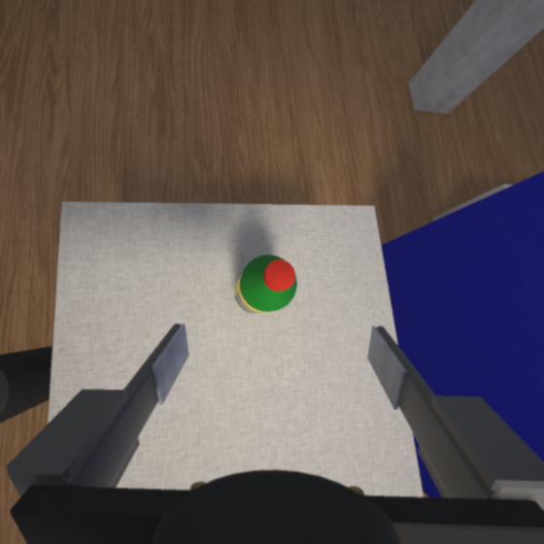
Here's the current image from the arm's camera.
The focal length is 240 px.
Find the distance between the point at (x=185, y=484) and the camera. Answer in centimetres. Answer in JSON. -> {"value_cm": 33.5}
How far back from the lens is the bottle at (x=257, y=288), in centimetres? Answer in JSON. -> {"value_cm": 25.9}
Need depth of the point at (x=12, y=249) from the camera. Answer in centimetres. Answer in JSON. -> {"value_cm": 91.7}
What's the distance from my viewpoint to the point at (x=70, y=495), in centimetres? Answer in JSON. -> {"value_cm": 6.1}
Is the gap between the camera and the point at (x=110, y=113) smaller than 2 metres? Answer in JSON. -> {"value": true}
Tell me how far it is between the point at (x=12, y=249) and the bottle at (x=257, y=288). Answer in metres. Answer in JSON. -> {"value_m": 1.173}
